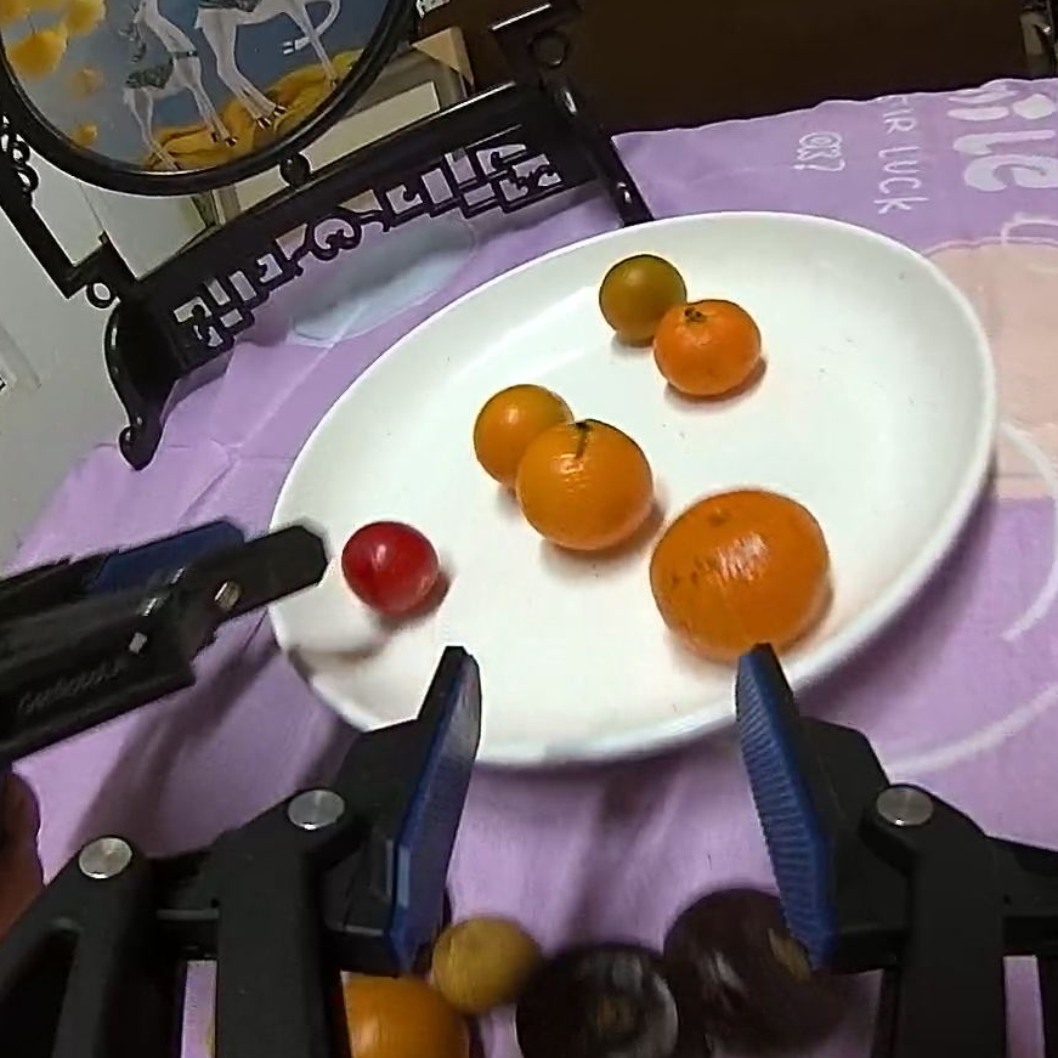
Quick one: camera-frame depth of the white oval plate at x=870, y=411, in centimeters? About 24.0cm.
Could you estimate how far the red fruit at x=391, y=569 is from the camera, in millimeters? Its depth is about 228mm.
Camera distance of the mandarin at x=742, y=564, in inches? Roughly 6.8in from the viewpoint.
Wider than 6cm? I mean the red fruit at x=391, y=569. No.
